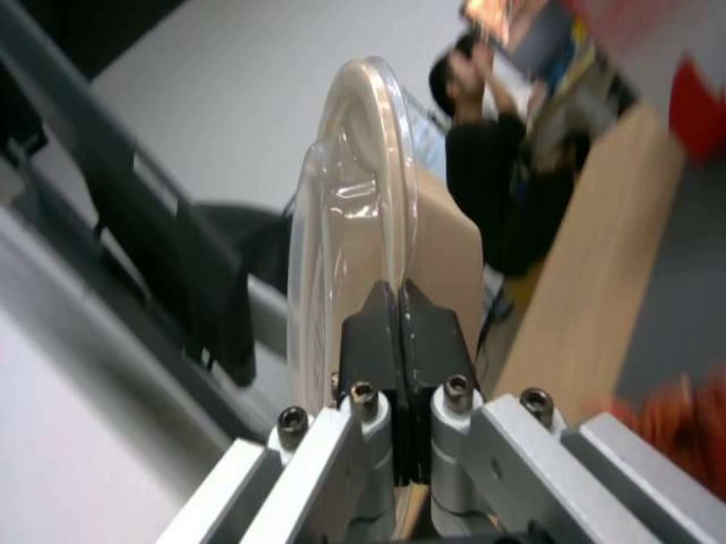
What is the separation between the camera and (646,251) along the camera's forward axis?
335 millimetres

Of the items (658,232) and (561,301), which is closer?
(658,232)

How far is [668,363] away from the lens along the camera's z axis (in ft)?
0.855

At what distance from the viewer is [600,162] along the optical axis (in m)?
0.496

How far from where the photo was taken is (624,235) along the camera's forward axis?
37.6 centimetres

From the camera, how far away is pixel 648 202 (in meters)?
0.367

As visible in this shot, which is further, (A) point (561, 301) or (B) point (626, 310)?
(A) point (561, 301)

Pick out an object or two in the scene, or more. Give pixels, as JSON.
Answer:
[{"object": "beige bowl", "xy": [451, 241]}, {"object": "clear lid", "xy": [356, 189]}]

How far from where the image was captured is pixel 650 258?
32.6 cm

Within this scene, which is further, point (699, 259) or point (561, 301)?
point (561, 301)

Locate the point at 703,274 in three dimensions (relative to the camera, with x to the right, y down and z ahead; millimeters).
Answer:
(249, 0, 268)

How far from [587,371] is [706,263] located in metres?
0.108

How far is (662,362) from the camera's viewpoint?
265 mm

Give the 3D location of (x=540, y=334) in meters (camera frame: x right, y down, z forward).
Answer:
(0.213, 0.053, 0.440)

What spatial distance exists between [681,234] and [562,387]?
13.9cm

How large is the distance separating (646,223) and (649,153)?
0.299 ft

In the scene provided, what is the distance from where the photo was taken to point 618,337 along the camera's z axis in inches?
12.54

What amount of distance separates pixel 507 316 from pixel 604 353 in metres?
0.224
